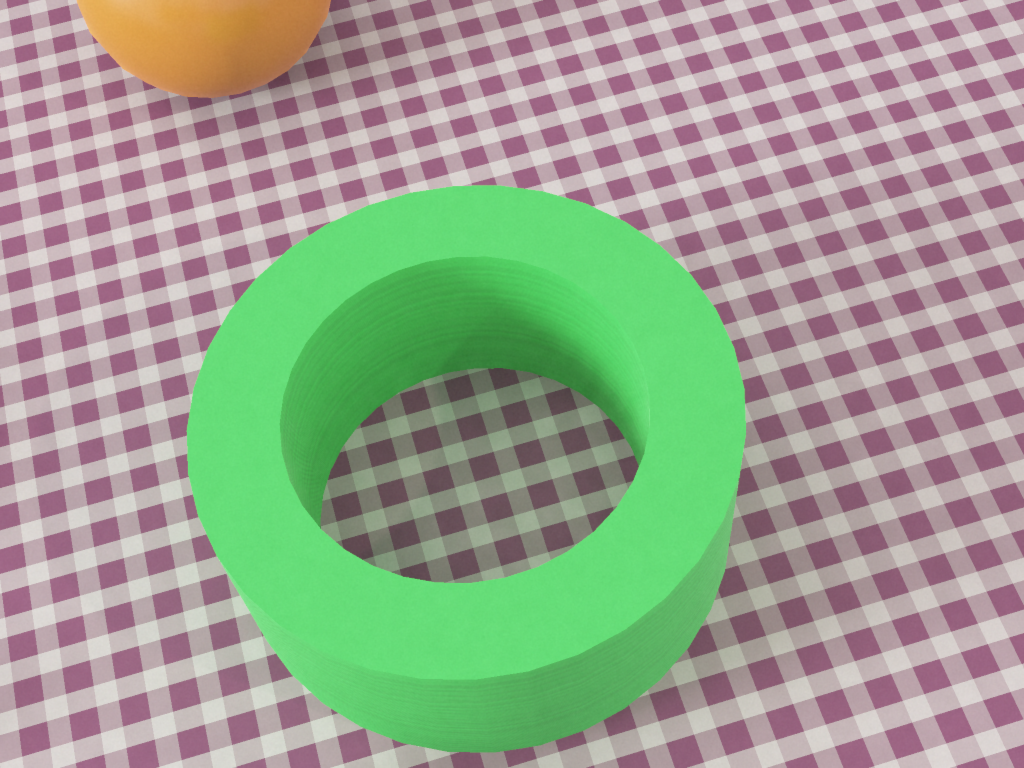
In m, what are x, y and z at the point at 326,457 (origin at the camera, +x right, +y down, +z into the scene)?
(-0.043, 0.017, 0.351)

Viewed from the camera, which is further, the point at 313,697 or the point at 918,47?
the point at 918,47

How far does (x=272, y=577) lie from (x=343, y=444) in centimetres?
7.2

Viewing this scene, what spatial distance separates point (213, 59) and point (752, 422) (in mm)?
162

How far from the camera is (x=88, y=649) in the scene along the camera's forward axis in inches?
13.31

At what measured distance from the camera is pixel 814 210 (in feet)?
1.263

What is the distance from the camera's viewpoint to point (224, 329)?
0.321 meters

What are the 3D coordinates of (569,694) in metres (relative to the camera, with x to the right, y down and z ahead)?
(0.011, 0.062, 0.298)

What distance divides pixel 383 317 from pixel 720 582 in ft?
0.315

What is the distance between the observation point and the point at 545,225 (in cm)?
32.9

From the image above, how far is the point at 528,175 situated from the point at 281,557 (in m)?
0.144

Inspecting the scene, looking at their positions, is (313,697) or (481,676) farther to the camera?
(313,697)

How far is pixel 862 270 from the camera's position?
0.375 m

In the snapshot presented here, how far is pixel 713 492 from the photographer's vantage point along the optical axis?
0.295 metres

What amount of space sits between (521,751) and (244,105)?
0.197 meters

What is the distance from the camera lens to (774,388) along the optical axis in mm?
360

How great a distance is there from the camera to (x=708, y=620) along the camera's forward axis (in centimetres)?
33.2

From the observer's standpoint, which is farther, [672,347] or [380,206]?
[380,206]

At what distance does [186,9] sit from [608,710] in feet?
0.645

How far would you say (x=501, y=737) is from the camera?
312 mm

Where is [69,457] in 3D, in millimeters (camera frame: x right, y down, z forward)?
(-107, 18, 363)

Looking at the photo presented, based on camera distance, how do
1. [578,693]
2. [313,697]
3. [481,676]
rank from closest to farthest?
[481,676], [578,693], [313,697]

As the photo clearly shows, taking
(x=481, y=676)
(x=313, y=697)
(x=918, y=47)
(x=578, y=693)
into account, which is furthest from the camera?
(x=918, y=47)
